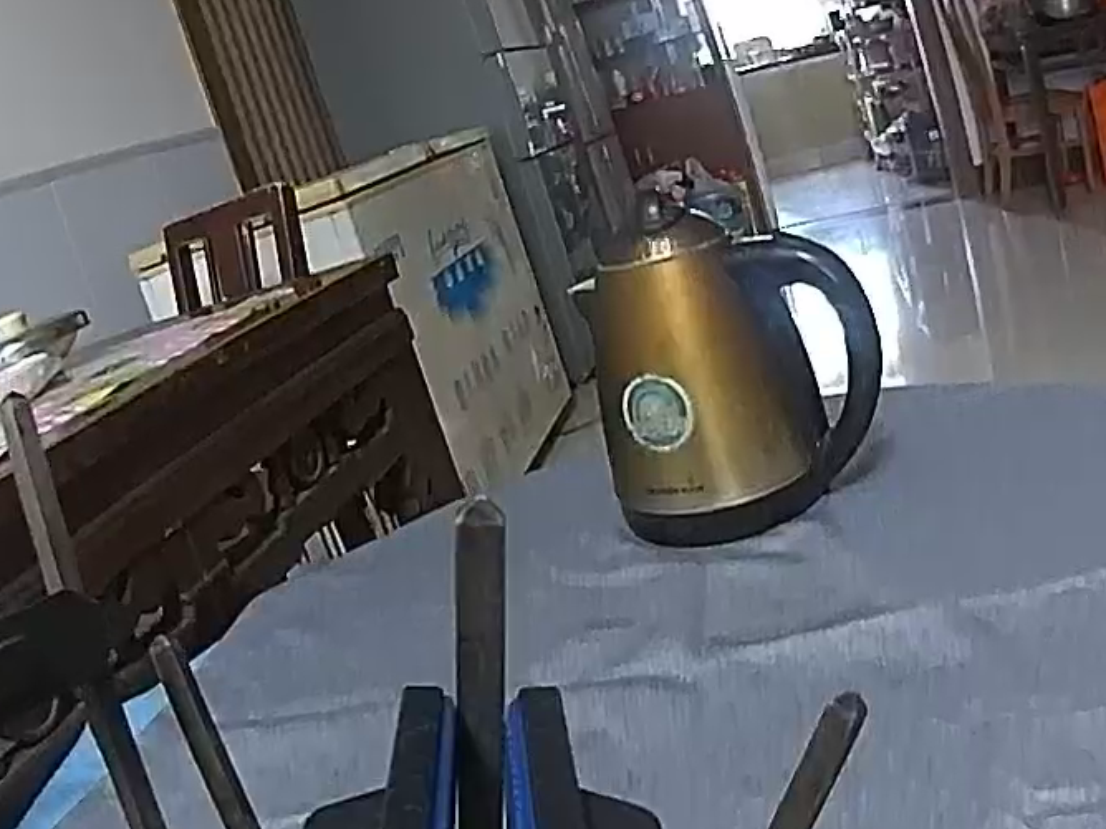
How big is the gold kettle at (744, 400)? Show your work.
Actual size ≈ 20.1 cm
Edges: (716, 226), (766, 528)
Size in the image = √((766 - 716)² + (528 - 226)²) = 306 px
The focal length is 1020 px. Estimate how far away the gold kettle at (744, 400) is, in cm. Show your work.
Depth = focal length · actual size / size in the image = 1020 · 20.1 / 306 = 67.0 cm
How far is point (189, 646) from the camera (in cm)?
78.5
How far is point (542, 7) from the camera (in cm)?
364.7
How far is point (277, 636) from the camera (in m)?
0.740
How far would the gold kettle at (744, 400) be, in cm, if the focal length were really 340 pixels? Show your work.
Depth = focal length · actual size / size in the image = 340 · 20.1 / 306 = 22.3 cm
